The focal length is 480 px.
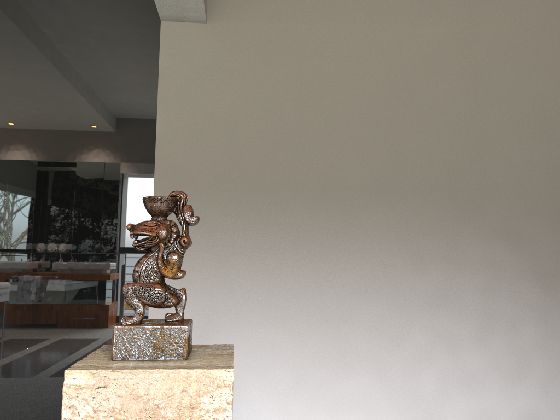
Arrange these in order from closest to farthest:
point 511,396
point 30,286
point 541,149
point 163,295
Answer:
point 163,295 → point 30,286 → point 511,396 → point 541,149

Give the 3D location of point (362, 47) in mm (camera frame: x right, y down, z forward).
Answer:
(506, -965, 2964)

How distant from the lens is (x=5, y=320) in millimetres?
2606

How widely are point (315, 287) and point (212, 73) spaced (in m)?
1.39

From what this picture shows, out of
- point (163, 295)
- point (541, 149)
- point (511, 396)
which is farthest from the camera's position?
point (541, 149)

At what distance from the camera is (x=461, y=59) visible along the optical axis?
119 inches

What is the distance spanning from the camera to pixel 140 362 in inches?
39.9

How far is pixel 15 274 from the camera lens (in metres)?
2.64

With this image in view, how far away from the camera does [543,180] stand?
2.97 metres

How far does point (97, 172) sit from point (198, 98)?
716mm

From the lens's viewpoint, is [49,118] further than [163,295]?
Yes

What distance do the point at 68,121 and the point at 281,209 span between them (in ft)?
4.30

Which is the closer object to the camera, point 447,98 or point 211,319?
point 211,319

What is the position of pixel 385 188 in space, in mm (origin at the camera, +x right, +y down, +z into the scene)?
(624, -96, 2876)

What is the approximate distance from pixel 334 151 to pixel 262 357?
4.11ft

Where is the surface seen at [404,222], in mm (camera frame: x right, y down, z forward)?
(738, 105, 2864)

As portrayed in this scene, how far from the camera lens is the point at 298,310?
9.02 ft

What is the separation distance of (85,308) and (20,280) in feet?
1.25

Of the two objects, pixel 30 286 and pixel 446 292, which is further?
pixel 446 292

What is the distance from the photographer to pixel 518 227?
292 centimetres

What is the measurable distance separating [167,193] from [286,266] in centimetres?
80

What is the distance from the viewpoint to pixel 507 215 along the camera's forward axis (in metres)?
2.93

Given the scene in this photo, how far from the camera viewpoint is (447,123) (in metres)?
2.96
